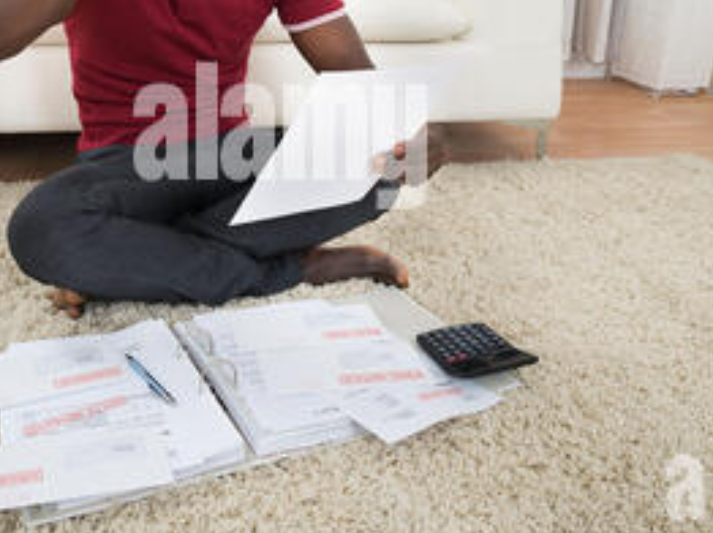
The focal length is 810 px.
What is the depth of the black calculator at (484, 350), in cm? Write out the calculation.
Edge pixels: (415, 337), (538, 360)
Physical size across the view ≈ 18.0 cm
Size in pixels = √((538 − 415)² + (360 − 337)²) = 125 px
Depth = focal length × physical size / size in pixels = 810 × 18.0 / 125 = 116.6 cm
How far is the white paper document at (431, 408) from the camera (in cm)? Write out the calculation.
Edge pixels: (358, 426), (492, 388)
Physical size across the view ≈ 18.5 cm
Size in pixels = √((492 − 358)² + (426 − 388)²) = 139 px
Depth = focal length × physical size / size in pixels = 810 × 18.5 / 139 = 107.8 cm
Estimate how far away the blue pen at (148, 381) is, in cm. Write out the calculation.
Edge pixels: (124, 353), (173, 405)
Physical size across the view ≈ 9.4 cm
Size in pixels = √((173 − 124)² + (405 − 353)²) = 71 px
Depth = focal length × physical size / size in pixels = 810 × 9.4 / 71 = 107.2 cm
